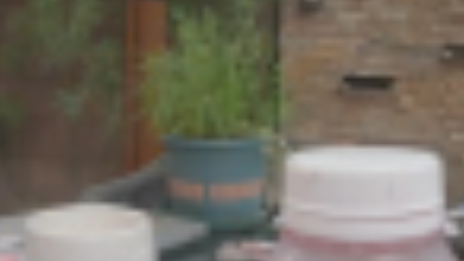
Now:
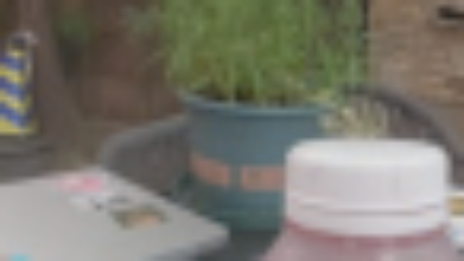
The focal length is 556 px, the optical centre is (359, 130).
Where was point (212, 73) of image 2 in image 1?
[185, 121]
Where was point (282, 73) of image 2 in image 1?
[235, 120]
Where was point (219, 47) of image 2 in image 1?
[189, 101]
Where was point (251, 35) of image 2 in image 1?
[210, 90]
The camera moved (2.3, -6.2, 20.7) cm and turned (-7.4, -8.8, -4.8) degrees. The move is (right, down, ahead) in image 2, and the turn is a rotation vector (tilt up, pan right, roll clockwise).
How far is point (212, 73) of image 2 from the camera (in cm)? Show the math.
Same point in image 1: (185, 121)
Lens distortion: too large to triangulate
Estimated depth ≈ 47.5 cm
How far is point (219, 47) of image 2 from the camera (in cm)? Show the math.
Same point in image 1: (189, 101)
Lens distortion: too large to triangulate
Estimated depth ≈ 46.9 cm
